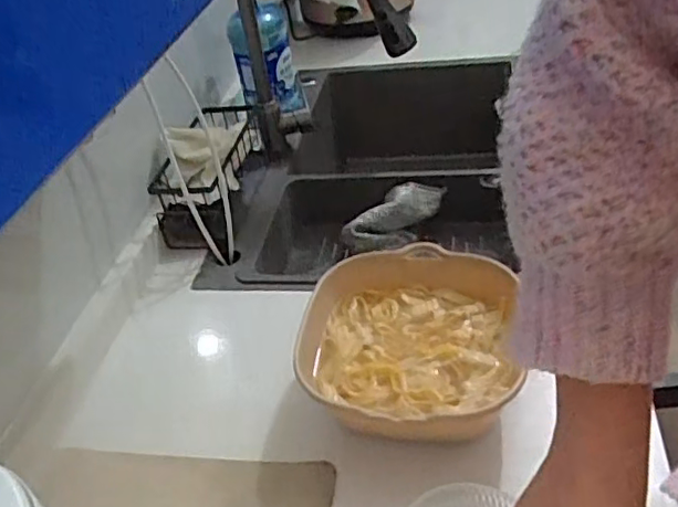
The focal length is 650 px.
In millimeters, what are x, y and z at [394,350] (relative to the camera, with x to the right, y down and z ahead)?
(54, 95, 637)

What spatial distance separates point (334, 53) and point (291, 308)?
731 mm

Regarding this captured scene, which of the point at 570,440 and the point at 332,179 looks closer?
the point at 570,440

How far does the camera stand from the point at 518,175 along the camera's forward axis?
306 mm

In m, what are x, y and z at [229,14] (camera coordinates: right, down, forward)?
(-0.179, -0.391, 1.068)

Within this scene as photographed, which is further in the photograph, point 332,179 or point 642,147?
point 332,179

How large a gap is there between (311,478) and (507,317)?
9.65 inches

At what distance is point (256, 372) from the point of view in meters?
0.80

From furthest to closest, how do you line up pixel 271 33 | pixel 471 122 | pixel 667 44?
pixel 471 122 → pixel 271 33 → pixel 667 44

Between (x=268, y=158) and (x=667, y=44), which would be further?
(x=268, y=158)

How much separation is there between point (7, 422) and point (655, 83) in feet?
2.03

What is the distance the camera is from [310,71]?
4.306 ft

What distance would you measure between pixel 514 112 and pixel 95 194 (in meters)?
0.59

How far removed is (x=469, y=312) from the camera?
666 mm

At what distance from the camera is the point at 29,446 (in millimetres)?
618

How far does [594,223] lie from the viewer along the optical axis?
0.28 meters

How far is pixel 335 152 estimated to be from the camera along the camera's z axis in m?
1.33

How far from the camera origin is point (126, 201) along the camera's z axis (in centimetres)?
82.2

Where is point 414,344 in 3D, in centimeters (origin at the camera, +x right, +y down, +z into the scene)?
(7.4, 8.9, 64.1)

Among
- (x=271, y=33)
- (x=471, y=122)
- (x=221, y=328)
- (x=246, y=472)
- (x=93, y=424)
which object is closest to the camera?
(x=246, y=472)

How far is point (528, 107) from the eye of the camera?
304mm

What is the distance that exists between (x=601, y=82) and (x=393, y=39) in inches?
27.97

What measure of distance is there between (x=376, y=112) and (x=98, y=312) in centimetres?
74.6
